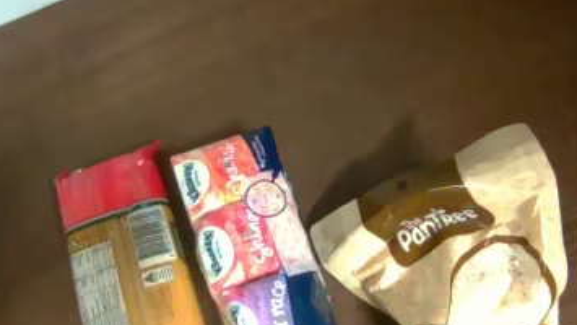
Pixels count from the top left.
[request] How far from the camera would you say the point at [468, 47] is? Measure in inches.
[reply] 17.9in
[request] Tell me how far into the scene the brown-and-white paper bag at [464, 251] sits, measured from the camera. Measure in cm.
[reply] 32.6cm
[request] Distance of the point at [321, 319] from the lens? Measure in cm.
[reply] 30.7cm
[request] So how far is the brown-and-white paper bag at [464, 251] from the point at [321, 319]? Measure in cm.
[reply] 9.7cm
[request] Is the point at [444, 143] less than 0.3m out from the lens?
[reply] No
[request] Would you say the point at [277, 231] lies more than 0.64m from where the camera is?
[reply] No
